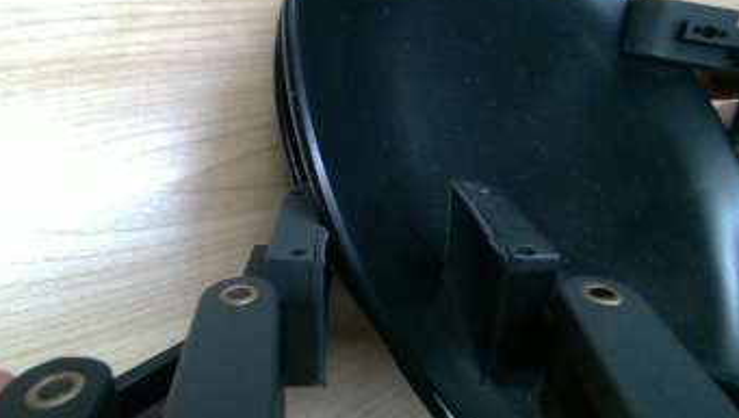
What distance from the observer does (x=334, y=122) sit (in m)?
0.112

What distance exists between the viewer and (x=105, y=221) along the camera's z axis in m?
0.120

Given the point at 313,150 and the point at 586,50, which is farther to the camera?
the point at 586,50

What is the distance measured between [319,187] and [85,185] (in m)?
0.072

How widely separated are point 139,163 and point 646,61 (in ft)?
0.675

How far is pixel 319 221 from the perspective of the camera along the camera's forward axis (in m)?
0.091

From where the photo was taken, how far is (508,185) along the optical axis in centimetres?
16.8

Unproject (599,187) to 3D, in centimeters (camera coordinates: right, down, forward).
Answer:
(9.1, -0.9, 19.0)

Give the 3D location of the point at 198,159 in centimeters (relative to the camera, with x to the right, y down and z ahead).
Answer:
(-5.1, -1.5, 13.7)

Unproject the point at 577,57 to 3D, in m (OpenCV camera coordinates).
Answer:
(0.088, -0.065, 0.201)

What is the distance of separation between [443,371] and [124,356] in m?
0.077

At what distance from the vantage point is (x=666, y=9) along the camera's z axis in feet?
0.636

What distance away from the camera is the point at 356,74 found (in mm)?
128

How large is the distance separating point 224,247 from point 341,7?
7.5 cm

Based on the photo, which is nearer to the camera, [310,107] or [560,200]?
[310,107]

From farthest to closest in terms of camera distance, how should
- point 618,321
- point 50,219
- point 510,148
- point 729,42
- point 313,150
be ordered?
point 729,42 > point 510,148 > point 50,219 > point 313,150 > point 618,321

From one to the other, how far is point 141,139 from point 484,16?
0.433 ft

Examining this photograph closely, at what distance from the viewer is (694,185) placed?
202 millimetres

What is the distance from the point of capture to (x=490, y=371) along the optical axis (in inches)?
3.26

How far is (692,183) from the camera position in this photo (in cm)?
20.3

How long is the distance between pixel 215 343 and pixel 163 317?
7.0cm

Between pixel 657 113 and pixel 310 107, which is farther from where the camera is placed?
pixel 657 113

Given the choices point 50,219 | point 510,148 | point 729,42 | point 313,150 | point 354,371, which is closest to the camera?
point 313,150
